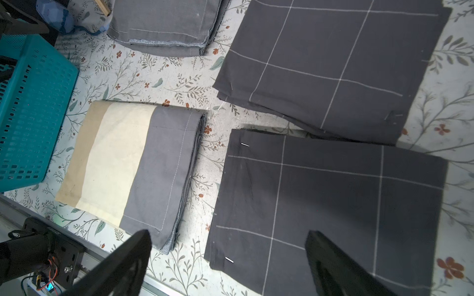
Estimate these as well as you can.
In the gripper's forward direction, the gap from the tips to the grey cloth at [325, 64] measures 17.6 cm.
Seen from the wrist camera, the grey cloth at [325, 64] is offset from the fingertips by 12.2 cm right.
